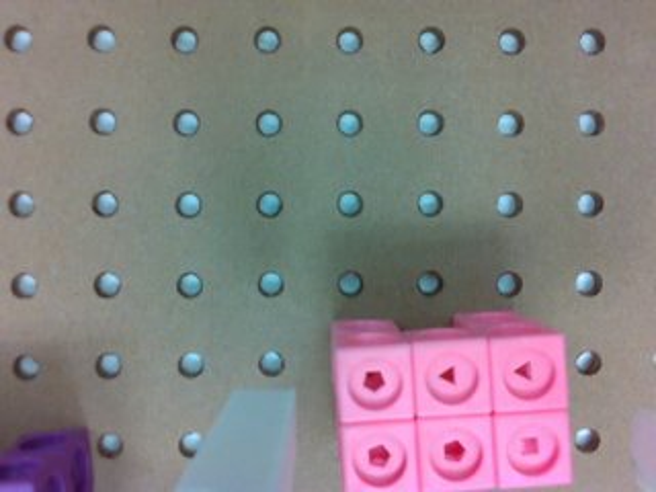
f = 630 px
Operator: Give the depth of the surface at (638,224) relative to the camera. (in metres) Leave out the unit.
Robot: 0.201
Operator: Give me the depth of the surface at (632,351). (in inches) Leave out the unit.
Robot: 8.0
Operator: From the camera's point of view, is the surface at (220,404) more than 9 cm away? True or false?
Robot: true
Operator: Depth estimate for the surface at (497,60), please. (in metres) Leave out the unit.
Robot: 0.197
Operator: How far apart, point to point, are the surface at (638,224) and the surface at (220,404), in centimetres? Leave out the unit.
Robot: 14.4
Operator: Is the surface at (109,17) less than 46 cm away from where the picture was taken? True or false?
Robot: true
